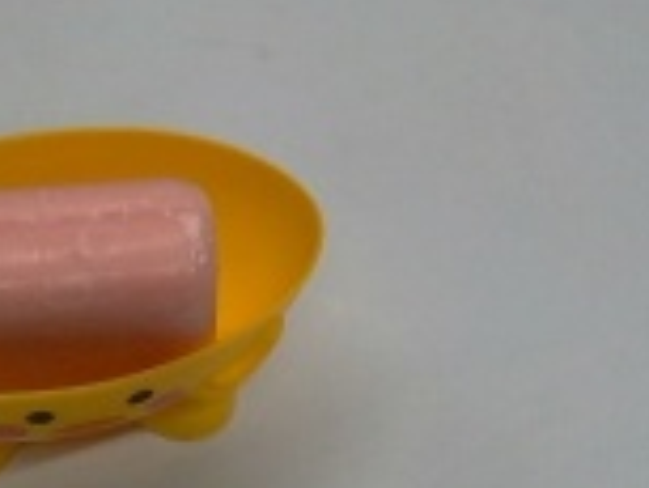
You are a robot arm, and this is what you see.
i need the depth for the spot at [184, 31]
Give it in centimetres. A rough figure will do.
Looks like 35 cm.
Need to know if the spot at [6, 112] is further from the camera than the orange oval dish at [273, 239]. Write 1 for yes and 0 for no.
1
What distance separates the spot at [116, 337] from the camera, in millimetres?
180 mm.
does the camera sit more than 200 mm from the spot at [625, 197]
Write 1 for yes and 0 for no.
1
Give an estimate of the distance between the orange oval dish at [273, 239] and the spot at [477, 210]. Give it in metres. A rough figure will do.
~0.10 m
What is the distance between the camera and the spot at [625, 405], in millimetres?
It's roughly 273 mm from the lens.
